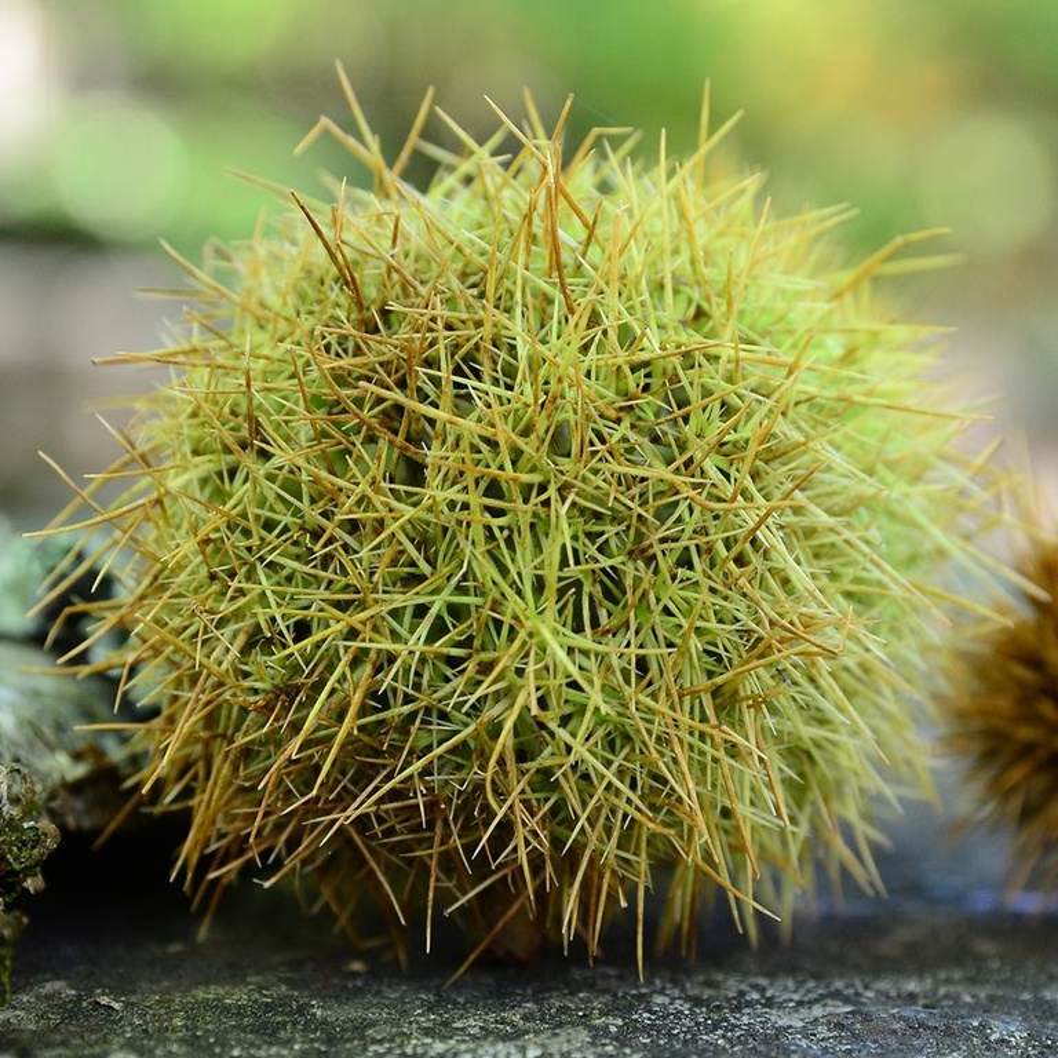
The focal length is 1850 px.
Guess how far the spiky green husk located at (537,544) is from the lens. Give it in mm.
138 millimeters.

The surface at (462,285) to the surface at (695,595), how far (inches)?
1.2 inches.

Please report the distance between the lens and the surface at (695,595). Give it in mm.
138 millimeters.

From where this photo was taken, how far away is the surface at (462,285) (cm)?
14.2 centimeters.

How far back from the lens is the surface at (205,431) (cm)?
14.5 centimeters.

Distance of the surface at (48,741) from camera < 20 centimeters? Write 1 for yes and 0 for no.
1

